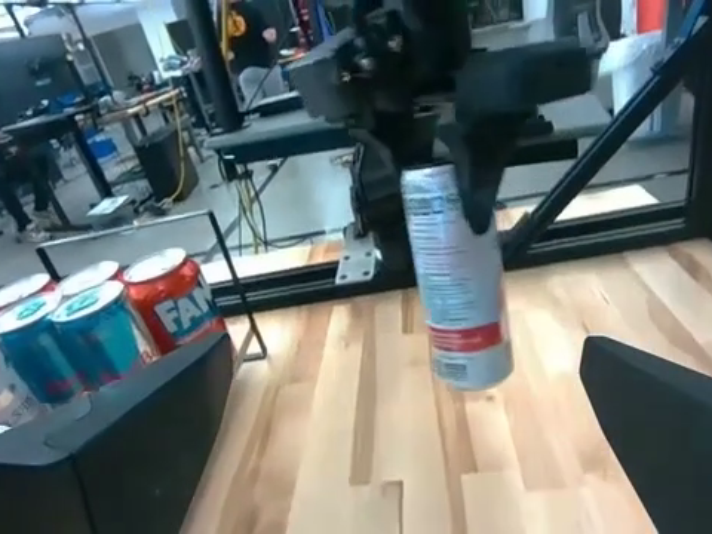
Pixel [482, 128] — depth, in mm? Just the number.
257
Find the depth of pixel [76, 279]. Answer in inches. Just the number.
16.3
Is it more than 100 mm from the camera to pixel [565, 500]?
Yes
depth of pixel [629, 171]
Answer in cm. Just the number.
275.2
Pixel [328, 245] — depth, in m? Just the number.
0.763
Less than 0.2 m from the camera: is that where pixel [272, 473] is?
No
